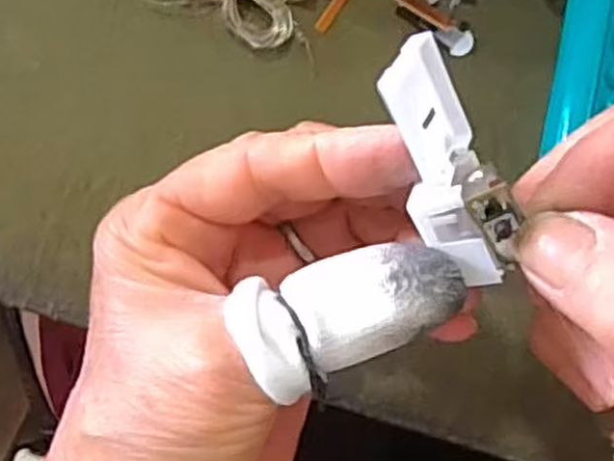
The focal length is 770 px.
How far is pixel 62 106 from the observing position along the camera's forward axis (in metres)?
0.259

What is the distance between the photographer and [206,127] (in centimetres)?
27.1

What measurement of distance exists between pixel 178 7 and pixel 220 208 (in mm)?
110

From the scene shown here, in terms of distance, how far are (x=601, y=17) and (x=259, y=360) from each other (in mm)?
167

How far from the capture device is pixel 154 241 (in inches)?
7.40

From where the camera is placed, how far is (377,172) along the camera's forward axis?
0.174 metres

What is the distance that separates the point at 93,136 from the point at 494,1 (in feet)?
0.483

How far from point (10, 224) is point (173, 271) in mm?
98

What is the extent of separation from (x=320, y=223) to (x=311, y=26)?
91 mm

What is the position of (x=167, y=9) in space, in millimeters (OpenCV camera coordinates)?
(-49, -78, 268)

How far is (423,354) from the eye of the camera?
270 mm

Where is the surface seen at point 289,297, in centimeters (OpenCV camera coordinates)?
(-0.4, 1.5, 17.7)

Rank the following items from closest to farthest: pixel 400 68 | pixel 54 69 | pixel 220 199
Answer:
pixel 400 68, pixel 220 199, pixel 54 69

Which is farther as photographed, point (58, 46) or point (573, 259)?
point (58, 46)

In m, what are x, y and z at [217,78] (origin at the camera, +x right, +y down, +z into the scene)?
(-0.032, -0.054, 0.270)

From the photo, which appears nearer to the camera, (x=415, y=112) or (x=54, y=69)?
(x=415, y=112)

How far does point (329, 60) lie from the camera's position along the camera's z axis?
0.900 feet

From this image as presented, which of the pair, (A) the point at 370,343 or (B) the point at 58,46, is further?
(B) the point at 58,46

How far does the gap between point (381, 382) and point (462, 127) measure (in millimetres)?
116

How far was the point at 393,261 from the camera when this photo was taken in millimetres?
174

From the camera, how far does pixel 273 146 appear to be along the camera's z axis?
0.184m

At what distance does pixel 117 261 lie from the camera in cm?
19.2

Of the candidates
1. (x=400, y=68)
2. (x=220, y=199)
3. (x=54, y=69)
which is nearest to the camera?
(x=400, y=68)
